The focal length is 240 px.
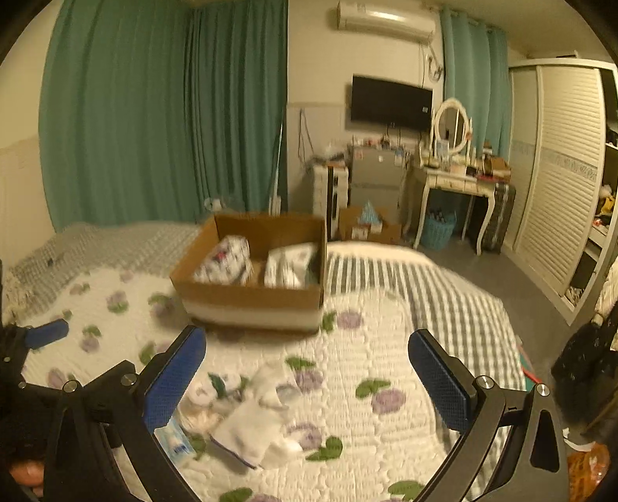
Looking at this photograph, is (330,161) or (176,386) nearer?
(176,386)

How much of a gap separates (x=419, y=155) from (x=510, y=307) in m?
1.431

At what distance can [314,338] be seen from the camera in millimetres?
358

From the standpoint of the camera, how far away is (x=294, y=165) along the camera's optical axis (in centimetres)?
207.6

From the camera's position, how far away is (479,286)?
1.477 metres

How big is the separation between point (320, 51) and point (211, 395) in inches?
91.59

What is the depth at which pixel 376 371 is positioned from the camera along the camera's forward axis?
0.298 meters

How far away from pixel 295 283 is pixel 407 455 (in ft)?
0.980

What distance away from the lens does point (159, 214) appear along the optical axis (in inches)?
62.09

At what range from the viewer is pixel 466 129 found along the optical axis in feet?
5.533

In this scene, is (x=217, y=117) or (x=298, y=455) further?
(x=217, y=117)

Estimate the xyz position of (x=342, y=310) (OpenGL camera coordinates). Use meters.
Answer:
(0.057, -0.099, -0.399)

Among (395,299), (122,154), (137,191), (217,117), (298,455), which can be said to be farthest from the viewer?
(217,117)

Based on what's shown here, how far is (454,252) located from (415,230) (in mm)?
421

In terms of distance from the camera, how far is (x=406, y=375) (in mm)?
286

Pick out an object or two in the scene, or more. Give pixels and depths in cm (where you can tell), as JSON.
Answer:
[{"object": "grey checked sheet", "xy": [446, 308], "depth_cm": 35.8}, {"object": "open cardboard box", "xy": [252, 297], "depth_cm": 30.6}, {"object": "wardrobe", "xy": [560, 190]}, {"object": "floor", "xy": [456, 257], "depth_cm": 183.2}, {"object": "dressing table", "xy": [454, 178], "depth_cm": 161.7}, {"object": "light blue packet", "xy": [175, 440]}]

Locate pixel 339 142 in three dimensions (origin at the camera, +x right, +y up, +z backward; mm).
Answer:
(266, 935, -1950)

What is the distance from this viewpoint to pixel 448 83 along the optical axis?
5.058 feet
